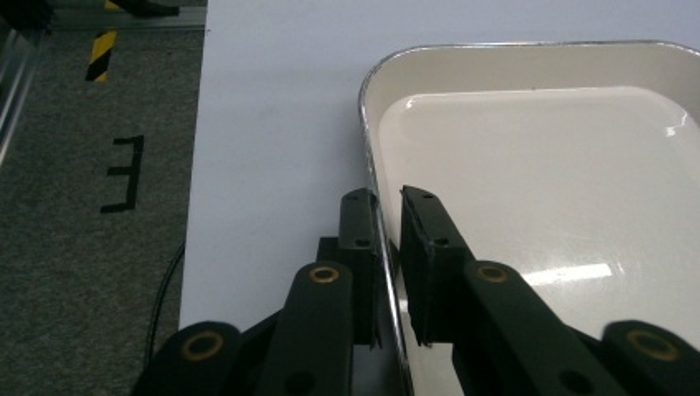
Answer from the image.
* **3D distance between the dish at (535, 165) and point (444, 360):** 7.8 cm.
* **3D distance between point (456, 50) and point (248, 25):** 8.9 cm.
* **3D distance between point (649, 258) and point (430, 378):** 8.4 cm.
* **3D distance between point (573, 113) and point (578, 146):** 1.7 cm.
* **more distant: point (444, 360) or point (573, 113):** Point (573, 113).
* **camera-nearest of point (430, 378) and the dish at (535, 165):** Point (430, 378).
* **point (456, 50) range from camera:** 13.1 cm.
